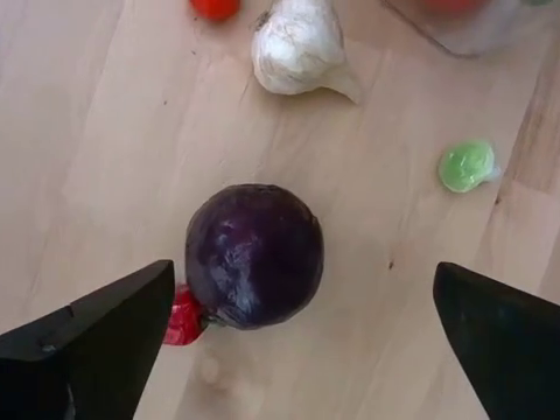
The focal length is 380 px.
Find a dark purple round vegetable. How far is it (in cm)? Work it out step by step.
Pixel: (254, 256)
Edges: (254, 184), (254, 328)
Size in the image = 328 − 184 = 144 px
True size ≈ 6.3 cm
Depth = focal length × true size / size in the image = 380 × 6.3 / 144 = 16.6 cm
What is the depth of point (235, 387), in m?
0.215
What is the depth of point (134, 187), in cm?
20.0
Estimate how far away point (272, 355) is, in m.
0.216
